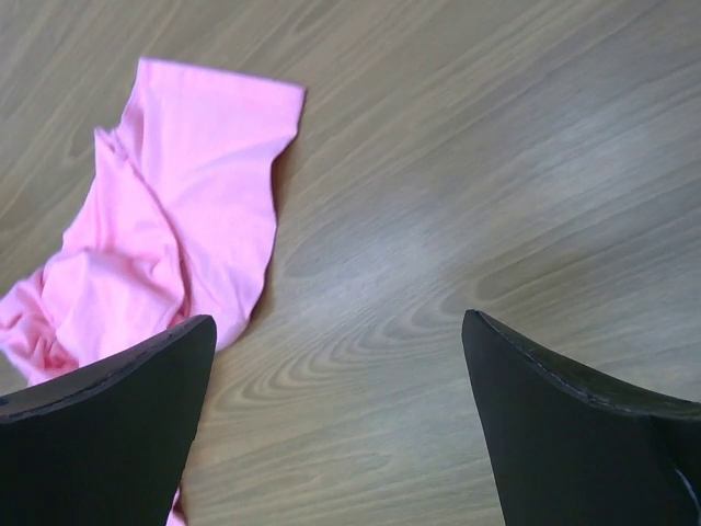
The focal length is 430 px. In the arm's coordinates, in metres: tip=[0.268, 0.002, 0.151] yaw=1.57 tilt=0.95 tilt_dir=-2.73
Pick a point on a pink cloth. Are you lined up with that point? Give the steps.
Pink cloth: at (171, 235)
Spot straight below the gripper: (446, 291)
Offset right in the image ≈ -0.229 m
Offset up in the image ≈ 0.040 m
Image right, in the arm's axes = (cos(yaw), sin(yaw)) = (cos(1.57), sin(1.57)) = (0.001, 1.000)
Image up, in the arm's axes = (-sin(yaw), cos(yaw)) = (-1.000, 0.001)
Move = offset right × image right + offset up × image up = -0.229 × (0.001, 1.000) + 0.040 × (-1.000, 0.001) = (-0.040, -0.229) m
Goal = tip + move = (0.268, 0.002) + (-0.040, -0.229) = (0.228, -0.227) m
Length of the move = √((-0.040)² + (-0.229)²) = 0.232 m
Lined up (within 0.02 m)? 0.232 ≥ 0.02, so no
